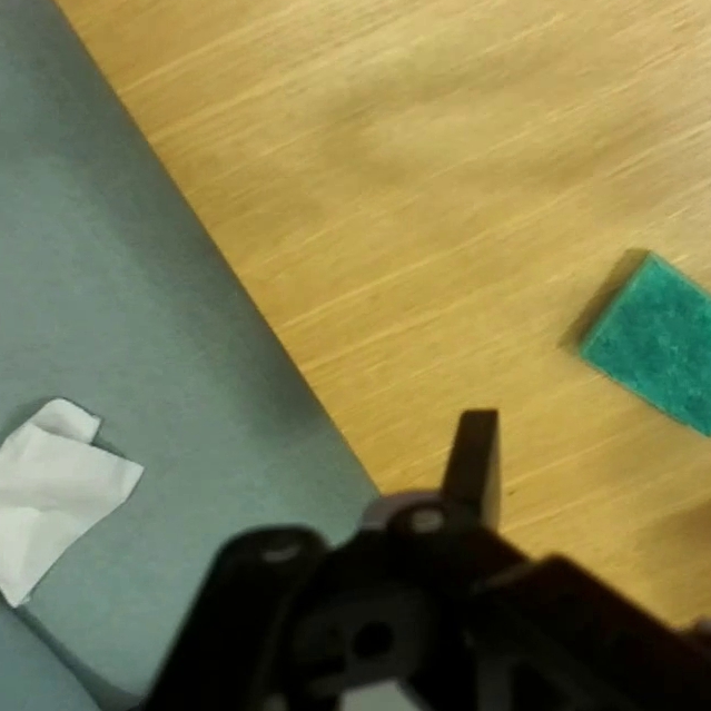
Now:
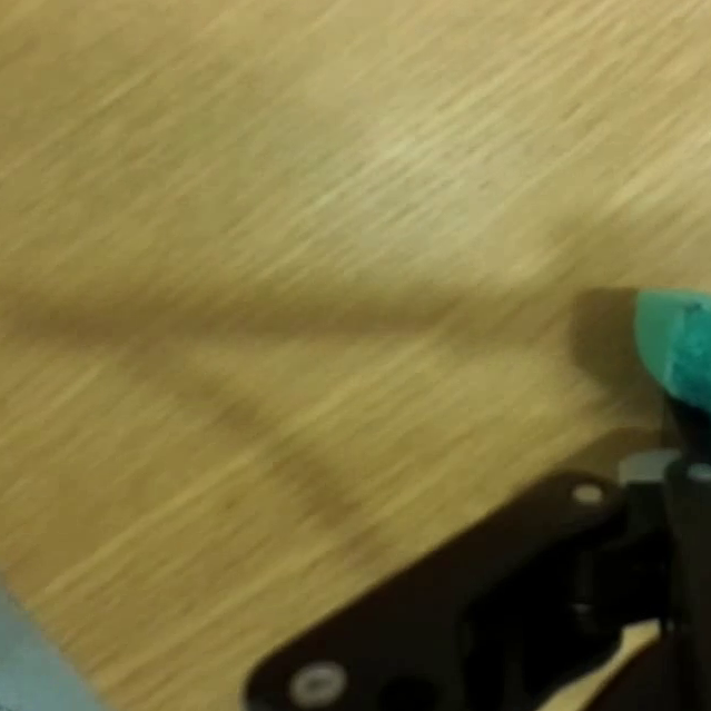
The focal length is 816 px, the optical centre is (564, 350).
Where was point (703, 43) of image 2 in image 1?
[606, 132]
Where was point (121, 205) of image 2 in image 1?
[342, 160]
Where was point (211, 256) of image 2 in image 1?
[379, 189]
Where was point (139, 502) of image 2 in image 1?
[331, 291]
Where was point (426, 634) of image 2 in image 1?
on the gripper
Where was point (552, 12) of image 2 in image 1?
[544, 108]
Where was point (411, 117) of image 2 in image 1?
[476, 142]
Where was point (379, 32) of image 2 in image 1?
[468, 104]
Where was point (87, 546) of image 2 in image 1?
[305, 308]
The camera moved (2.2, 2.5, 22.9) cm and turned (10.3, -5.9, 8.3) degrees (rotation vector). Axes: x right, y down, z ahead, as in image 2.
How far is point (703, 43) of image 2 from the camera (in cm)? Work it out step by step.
In image 1: (606, 132)
Lens distortion: small
With the camera's turn undone = (606, 132) rotated by (-10.3, 5.9, -8.3) degrees = (667, 272)
Disparity in y = 272 - 43 = 229 px
Pixels from centre = 272 - 350 = -78 px
Depth = (focal length * move down - pixels from centre * move ahead) / disparity = (816 * 2.5 - (-78) * 22.9) / 229 = (2040 - (-1786.2)) / 229 = 3826.2 / 229 = 16.7 cm
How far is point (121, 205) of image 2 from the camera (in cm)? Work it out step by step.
In image 1: (342, 160)
Lens distortion: small
With the camera's turn undone = (342, 160) rotated by (-10.3, 5.9, -8.3) degrees = (420, 339)
Disparity in x = 420 - 121 = 299 px
Pixels from centre = 420 - 564 = -144 px
Depth = (focal length * move right - pixels from centre * move ahead) / disparity = (816 * 2.2 - (-144) * 22.9) / 299 = (1795.2 - (-3297.6)) / 299 = 5092.8 / 299 = 17.0 cm
